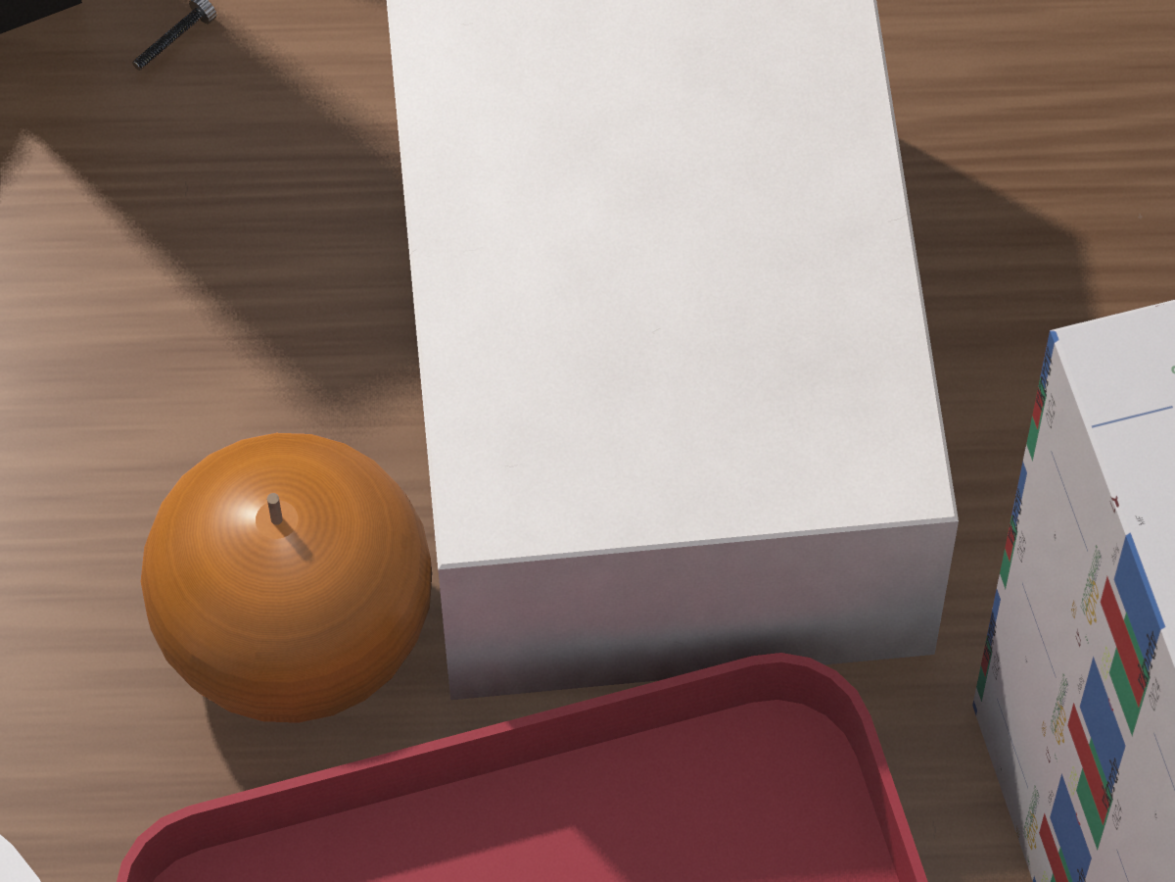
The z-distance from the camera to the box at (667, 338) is 82.8 cm.
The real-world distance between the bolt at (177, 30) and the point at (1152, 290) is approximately 24.0 cm.
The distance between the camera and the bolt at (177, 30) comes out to 94.0 cm.
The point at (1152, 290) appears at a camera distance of 91.2 cm.
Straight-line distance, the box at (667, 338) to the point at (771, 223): 3.6 cm.
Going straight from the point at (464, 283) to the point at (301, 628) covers 8.1 cm.
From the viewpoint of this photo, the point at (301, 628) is 82.0 cm away.
